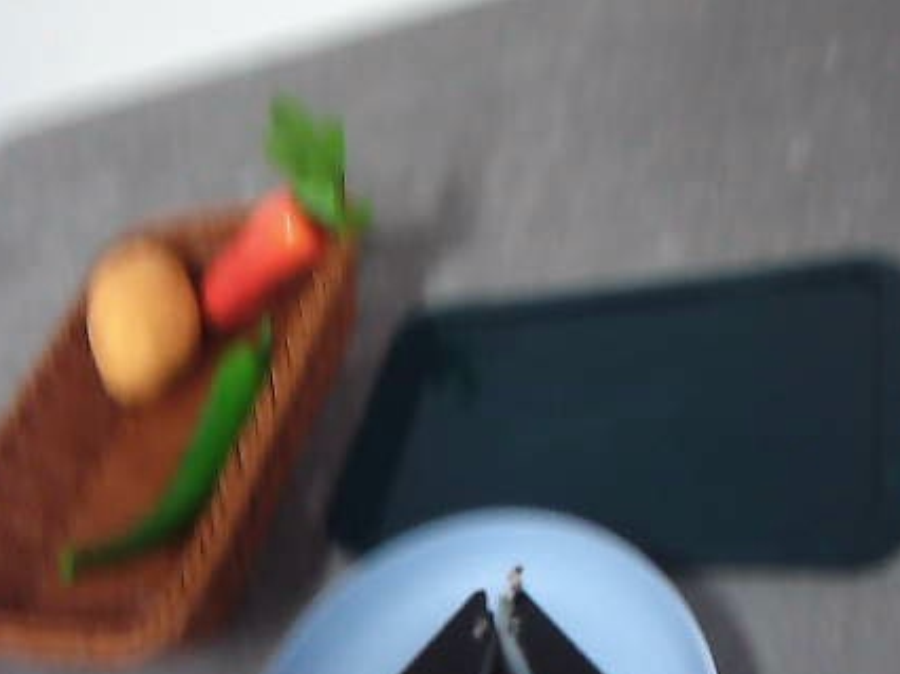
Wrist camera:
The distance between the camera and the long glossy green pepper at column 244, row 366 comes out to 53.6cm.
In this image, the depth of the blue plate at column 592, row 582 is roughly 38.7cm.
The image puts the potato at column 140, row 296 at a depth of 53.1cm.
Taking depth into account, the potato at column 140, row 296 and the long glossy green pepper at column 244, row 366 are 6.8cm apart.
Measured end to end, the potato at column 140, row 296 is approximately 9.8cm.
